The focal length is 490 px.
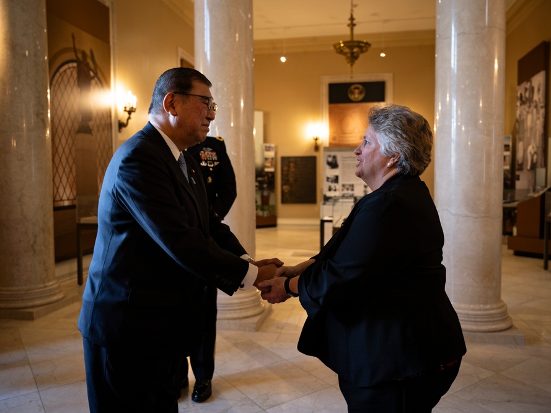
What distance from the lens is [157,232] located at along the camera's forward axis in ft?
5.61

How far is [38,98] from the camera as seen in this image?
5364 millimetres

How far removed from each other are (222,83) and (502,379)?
344cm

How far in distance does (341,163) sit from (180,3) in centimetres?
574

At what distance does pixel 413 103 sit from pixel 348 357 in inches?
547

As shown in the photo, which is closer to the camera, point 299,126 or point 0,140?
point 0,140

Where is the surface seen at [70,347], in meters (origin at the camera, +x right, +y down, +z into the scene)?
(-1.81, 1.25, 4.29)

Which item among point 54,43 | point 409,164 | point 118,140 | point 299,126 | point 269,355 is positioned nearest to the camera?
point 409,164

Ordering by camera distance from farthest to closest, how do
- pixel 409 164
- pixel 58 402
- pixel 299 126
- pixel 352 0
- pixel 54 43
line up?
pixel 299 126 > pixel 352 0 > pixel 54 43 > pixel 58 402 > pixel 409 164

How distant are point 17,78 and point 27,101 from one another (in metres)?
0.26

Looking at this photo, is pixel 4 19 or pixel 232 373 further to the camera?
pixel 4 19

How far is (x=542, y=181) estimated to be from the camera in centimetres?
1050

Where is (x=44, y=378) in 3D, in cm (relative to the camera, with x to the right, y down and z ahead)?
(-173, 129, 363)

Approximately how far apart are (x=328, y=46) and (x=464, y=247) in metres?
11.8

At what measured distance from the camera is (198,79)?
80.6 inches

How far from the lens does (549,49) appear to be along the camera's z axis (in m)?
10.3

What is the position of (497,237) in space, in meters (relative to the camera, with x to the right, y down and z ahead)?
(1.98, 0.28, 4.33)

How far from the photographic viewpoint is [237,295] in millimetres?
4786

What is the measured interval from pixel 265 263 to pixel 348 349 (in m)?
0.71

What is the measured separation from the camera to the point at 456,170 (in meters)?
4.30

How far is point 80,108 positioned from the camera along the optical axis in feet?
24.5

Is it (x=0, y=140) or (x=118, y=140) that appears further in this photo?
(x=118, y=140)

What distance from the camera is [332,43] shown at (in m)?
14.7
